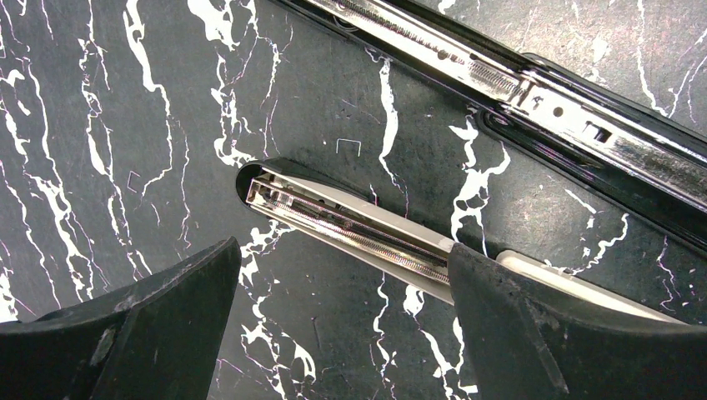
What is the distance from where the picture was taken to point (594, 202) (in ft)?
0.542

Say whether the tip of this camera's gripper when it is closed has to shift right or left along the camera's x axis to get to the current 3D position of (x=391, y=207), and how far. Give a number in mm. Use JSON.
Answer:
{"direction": "right", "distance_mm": 26}

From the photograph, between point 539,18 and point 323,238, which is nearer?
point 539,18

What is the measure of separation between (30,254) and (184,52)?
220 millimetres

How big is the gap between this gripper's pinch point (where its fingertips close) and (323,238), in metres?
0.045

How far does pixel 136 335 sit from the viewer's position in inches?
3.06

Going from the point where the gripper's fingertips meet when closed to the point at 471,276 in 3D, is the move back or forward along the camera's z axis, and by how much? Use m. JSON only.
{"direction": "back", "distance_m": 0.029}

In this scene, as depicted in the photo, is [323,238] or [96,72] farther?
[96,72]

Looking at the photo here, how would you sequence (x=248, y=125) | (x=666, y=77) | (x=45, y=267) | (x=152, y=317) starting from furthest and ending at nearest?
(x=45, y=267) → (x=248, y=125) → (x=666, y=77) → (x=152, y=317)

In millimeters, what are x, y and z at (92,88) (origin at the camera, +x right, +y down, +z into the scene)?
(-161, -73, 225)

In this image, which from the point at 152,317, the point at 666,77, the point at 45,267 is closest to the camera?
the point at 152,317

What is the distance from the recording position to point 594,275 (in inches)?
6.84

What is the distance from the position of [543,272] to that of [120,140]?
0.845 ft

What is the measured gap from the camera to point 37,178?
0.852ft

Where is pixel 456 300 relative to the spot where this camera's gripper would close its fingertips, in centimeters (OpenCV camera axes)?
(4.4, 1.9, -1.3)

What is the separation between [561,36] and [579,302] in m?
0.122

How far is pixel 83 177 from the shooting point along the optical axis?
0.247 m

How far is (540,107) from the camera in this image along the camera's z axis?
138 mm

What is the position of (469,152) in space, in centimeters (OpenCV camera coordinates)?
(6.0, -2.5, 17.5)

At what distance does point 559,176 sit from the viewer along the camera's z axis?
167 mm

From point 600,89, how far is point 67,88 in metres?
0.300

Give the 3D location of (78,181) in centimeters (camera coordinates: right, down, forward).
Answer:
(-18.7, -1.5, 24.9)

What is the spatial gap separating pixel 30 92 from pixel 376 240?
0.832 ft

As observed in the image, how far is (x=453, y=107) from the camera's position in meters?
0.171

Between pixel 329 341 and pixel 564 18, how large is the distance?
0.685 ft

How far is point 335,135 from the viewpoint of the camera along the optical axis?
0.190 m

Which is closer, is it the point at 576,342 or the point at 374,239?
the point at 576,342
